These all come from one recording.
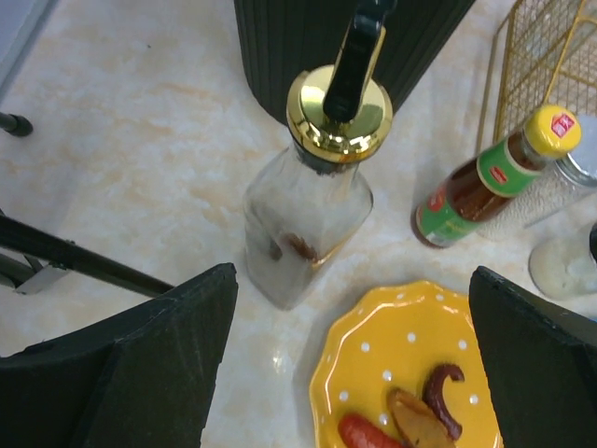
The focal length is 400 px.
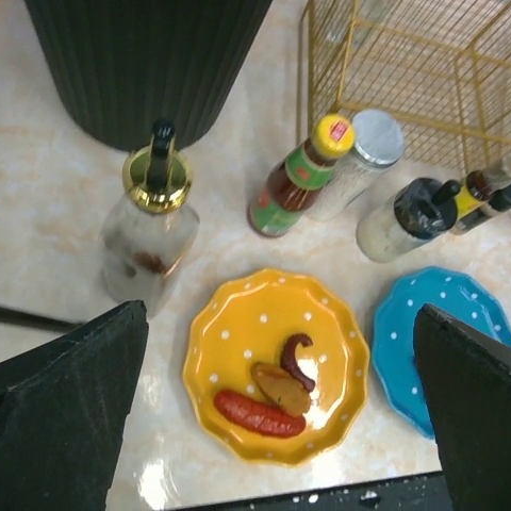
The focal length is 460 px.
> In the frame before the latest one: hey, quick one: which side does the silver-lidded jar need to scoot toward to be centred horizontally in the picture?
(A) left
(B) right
A
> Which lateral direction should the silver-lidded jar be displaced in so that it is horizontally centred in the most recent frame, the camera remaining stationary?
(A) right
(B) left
B
